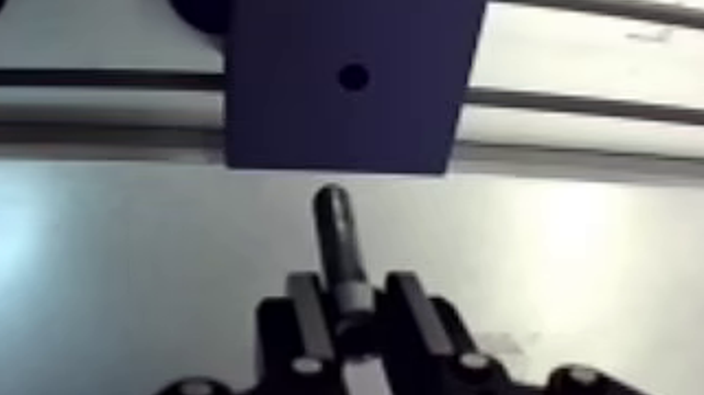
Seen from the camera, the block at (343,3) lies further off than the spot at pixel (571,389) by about 11 cm.
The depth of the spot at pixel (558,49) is 34 cm.
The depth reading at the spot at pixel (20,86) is 32 cm.
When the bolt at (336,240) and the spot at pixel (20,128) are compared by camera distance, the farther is the spot at pixel (20,128).
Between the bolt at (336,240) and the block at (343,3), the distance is 8 cm.
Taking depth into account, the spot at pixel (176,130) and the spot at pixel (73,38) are 6 cm apart.
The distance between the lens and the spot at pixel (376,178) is 37 cm.
